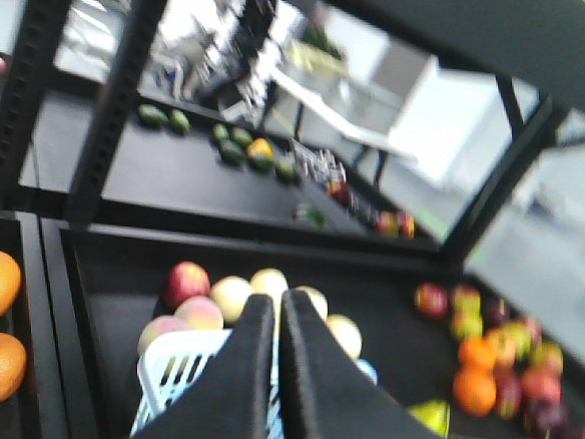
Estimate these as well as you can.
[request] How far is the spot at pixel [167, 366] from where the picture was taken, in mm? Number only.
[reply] 582
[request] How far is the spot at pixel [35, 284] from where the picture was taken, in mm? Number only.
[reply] 665
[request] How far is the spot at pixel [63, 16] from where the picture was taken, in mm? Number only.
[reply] 649
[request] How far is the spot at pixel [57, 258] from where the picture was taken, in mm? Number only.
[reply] 730
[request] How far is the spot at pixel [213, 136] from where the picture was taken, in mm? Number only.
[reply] 1660
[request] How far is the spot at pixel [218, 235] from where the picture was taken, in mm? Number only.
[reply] 1061
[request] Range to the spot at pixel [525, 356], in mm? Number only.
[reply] 1185
